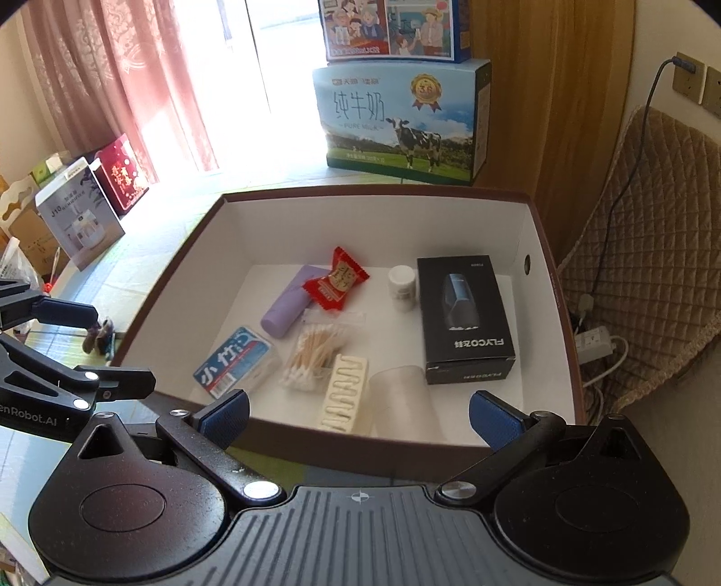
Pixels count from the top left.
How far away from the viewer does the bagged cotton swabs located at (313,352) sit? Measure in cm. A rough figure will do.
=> 31 cm.
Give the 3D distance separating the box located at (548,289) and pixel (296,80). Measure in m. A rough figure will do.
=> 1.61 m.
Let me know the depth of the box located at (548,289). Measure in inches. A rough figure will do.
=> 9 in.
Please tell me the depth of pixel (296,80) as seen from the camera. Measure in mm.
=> 1326 mm.
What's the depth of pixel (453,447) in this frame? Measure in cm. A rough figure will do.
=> 15 cm.
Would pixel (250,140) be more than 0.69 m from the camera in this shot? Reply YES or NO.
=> YES.
